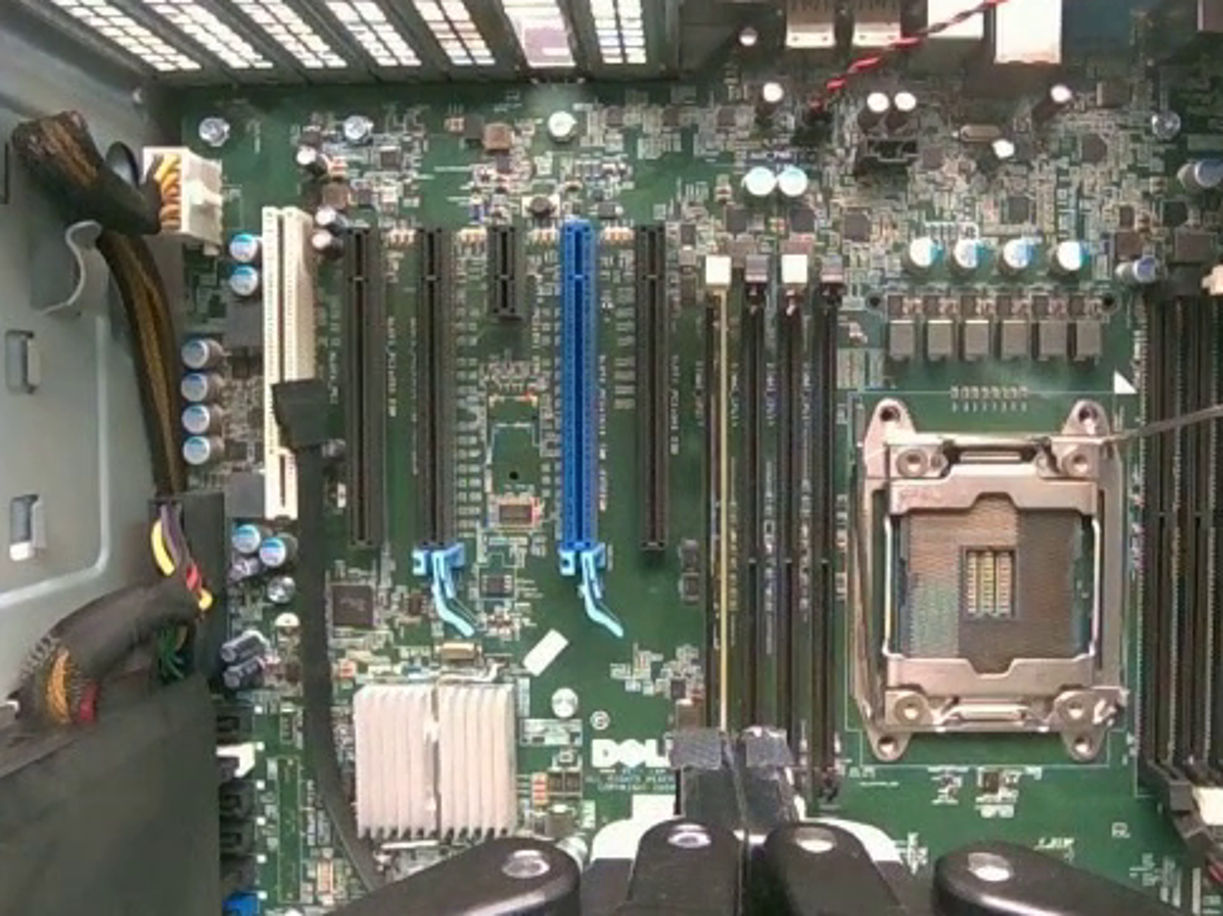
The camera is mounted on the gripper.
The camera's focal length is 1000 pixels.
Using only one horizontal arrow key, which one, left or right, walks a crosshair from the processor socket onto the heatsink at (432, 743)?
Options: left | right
left
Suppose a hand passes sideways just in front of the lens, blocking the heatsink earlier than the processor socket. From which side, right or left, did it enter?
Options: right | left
left
